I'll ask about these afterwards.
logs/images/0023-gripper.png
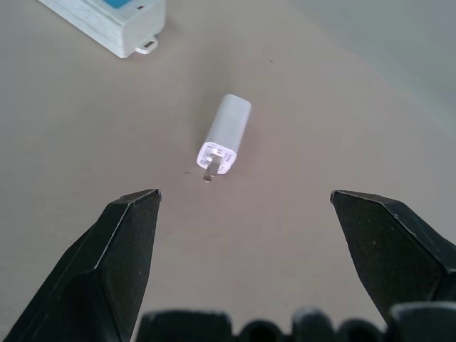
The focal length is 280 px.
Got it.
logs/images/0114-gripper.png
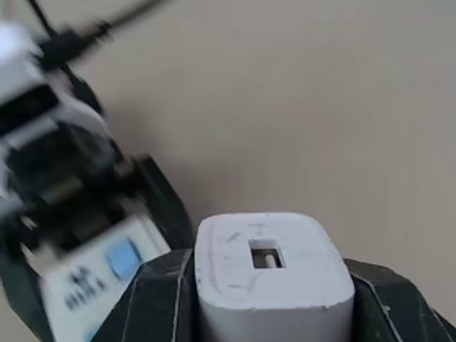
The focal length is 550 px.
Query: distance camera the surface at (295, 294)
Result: about 7.4 centimetres
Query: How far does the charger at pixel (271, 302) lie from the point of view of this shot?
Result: about 7.2 centimetres
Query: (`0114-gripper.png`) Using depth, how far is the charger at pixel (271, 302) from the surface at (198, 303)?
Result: about 1.1 centimetres
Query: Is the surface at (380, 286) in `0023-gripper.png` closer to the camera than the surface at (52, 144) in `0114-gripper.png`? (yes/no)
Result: yes
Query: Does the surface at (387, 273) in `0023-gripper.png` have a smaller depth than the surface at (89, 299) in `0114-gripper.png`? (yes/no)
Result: yes
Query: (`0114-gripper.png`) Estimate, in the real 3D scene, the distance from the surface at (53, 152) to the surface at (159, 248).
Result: about 6.4 centimetres
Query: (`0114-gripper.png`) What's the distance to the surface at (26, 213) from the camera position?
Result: about 23.3 centimetres
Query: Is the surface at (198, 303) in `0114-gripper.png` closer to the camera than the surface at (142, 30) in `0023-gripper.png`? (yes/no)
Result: yes
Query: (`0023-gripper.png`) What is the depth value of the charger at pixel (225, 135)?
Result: about 19.9 centimetres
